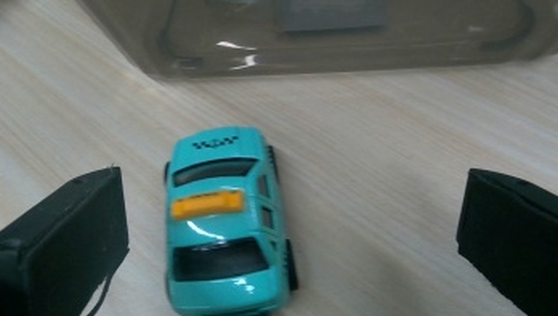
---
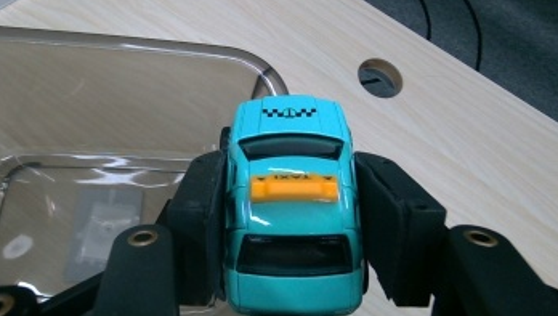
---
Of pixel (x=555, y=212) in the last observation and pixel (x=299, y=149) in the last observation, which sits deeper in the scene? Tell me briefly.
Pixel (x=555, y=212) in the last observation is more distant.

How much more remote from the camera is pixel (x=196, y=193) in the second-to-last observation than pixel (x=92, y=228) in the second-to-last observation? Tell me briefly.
The gap is 35 mm.

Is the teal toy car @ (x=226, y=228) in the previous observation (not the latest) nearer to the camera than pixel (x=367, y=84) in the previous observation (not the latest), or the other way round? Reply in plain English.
the teal toy car @ (x=226, y=228) in the previous observation (not the latest)

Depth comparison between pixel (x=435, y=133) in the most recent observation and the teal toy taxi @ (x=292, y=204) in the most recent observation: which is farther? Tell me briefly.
Pixel (x=435, y=133) in the most recent observation is more distant.

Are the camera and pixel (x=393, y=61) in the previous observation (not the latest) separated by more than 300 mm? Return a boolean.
False

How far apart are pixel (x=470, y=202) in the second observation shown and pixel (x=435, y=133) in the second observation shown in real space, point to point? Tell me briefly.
Roughly 74 mm.

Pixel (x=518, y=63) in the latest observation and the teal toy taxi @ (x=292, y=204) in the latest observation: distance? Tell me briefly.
approx 1619 mm

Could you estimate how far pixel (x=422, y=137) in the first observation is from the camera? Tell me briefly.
The depth is 141 mm.

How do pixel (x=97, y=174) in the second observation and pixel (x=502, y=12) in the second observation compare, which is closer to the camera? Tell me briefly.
It's pixel (x=97, y=174) in the second observation.

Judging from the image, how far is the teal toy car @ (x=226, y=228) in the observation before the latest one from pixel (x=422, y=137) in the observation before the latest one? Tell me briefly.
The distance is about 87 mm.

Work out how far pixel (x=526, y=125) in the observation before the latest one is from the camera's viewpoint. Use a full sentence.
Pixel (x=526, y=125) in the observation before the latest one sits about 140 mm away.

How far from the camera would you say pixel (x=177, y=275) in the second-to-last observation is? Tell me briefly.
It's about 99 mm away.

